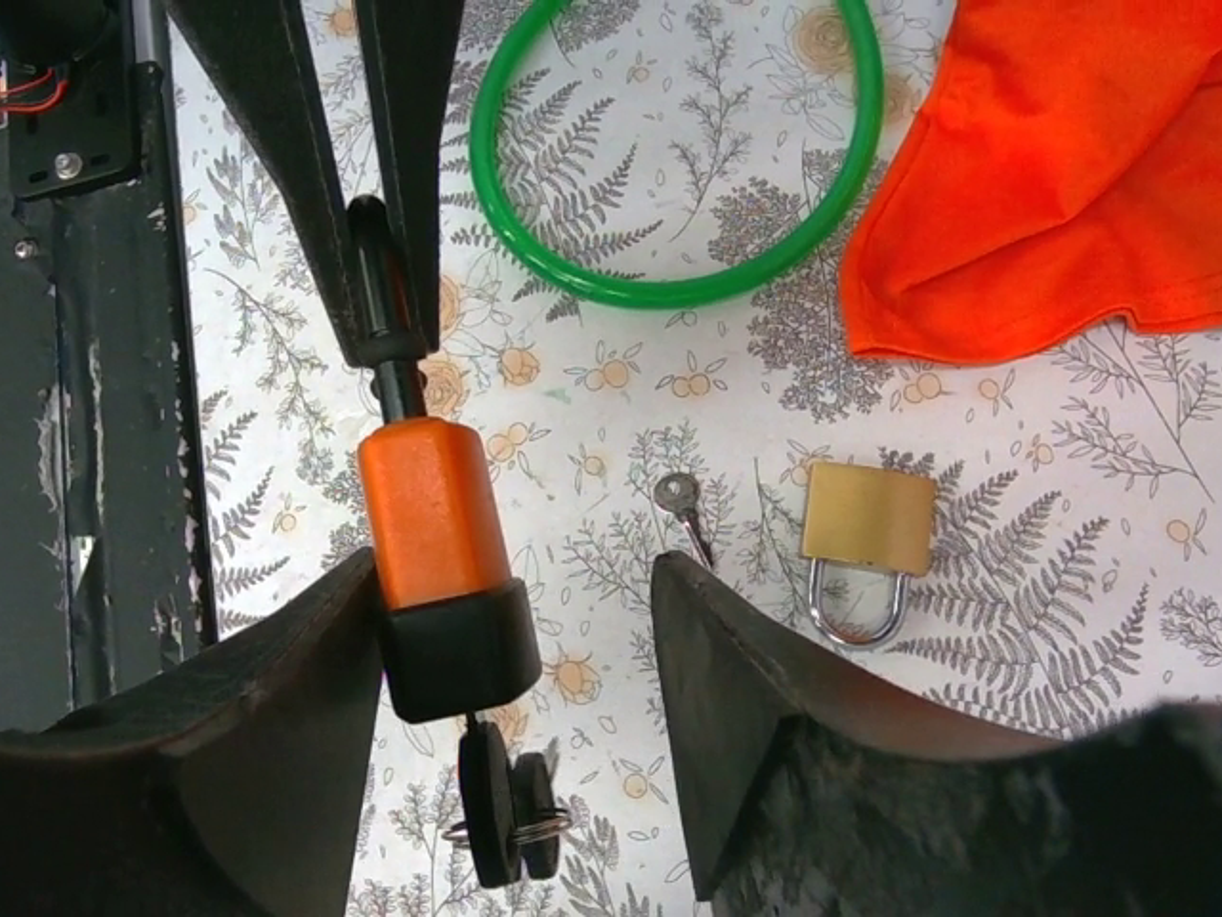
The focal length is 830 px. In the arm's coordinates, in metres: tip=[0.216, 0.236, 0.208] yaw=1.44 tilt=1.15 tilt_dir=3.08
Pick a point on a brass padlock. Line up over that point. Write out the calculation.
Brass padlock: at (869, 511)
Going straight down, the gripper lands at: (520, 569)
Gap right in the image ~ 0.110 m
Gap up in the image ~ 0.048 m
Image right, in the arm's axes = (cos(yaw), sin(yaw)) = (cos(1.44), sin(1.44)) = (0.130, 0.991)
Image up, in the arm's axes = (-sin(yaw), cos(yaw)) = (-0.991, 0.130)
Move = gap right * image right + gap up * image up = 0.110 * (0.130, 0.991) + 0.048 * (-0.991, 0.130) = (-0.033, 0.115) m
Target = tip + move = (0.216, 0.236) + (-0.033, 0.115) = (0.183, 0.351) m
Length of the move = sqrt((-0.033)**2 + 0.115**2) = 0.120 m
Already lined up (within 0.02 m)? 0.120 >= 0.02, so no
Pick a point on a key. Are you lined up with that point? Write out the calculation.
Key: at (676, 488)
Going straight down, the gripper lands at: (520, 569)
Gap right in the image ~ 0.037 m
Gap up in the image ~ 0.063 m
Image right, in the arm's axes = (cos(yaw), sin(yaw)) = (cos(1.44), sin(1.44)) = (0.130, 0.991)
Image up, in the arm's axes = (-sin(yaw), cos(yaw)) = (-0.991, 0.130)
Move = gap right * image right + gap up * image up = 0.037 * (0.130, 0.991) + 0.063 * (-0.991, 0.130) = (-0.058, 0.045) m
Target = tip + move = (0.216, 0.236) + (-0.058, 0.045) = (0.158, 0.281) m
Length of the move = sqrt((-0.058)**2 + 0.045**2) = 0.073 m
Lined up (within 0.02 m)? 0.073 >= 0.02, so no
